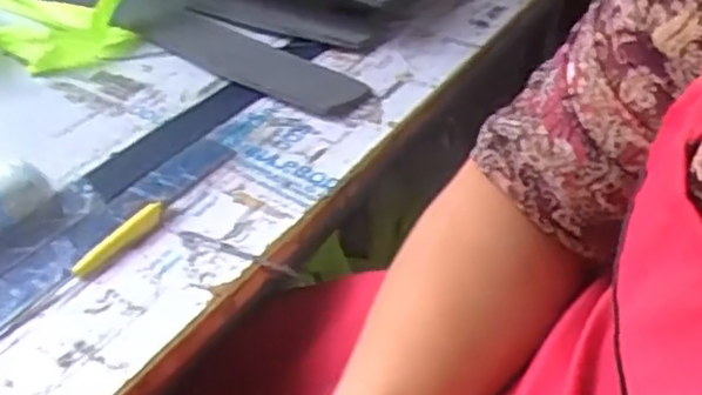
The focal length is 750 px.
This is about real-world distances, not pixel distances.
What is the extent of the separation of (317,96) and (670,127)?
16.73 inches

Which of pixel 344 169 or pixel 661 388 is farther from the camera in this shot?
pixel 344 169

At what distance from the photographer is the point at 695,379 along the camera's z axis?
0.193m

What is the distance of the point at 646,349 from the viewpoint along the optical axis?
0.209 m

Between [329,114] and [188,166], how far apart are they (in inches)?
5.08

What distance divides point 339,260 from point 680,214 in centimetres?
87.4

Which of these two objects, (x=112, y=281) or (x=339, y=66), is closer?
(x=112, y=281)

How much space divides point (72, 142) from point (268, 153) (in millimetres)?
156

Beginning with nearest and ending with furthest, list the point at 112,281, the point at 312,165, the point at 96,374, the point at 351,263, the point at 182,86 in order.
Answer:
1. the point at 96,374
2. the point at 112,281
3. the point at 312,165
4. the point at 182,86
5. the point at 351,263

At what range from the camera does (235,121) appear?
2.033ft

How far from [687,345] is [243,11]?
2.080 ft

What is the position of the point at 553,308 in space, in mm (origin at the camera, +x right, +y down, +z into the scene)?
(95, 52, 350)

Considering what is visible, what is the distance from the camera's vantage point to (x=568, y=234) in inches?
13.41

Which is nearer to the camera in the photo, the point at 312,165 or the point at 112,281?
the point at 112,281

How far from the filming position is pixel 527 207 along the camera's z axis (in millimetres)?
347

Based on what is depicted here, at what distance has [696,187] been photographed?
205mm

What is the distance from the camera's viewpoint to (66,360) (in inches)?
16.92

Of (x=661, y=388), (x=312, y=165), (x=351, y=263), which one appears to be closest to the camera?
(x=661, y=388)

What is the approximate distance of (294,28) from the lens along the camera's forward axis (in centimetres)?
73.3

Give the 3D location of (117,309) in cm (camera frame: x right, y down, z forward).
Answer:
(-14.4, 6.9, 46.2)

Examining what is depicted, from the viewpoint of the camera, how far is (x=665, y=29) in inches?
10.05

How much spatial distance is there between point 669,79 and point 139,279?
1.130 ft

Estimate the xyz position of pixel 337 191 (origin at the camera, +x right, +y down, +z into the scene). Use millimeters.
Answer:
(-10, -5, 557)
